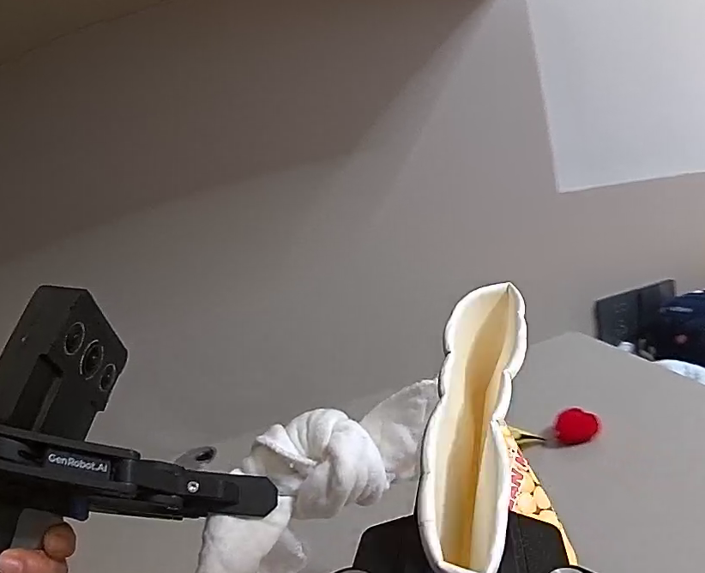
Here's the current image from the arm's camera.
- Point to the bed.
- I don't see the bed anywhere in the frame.
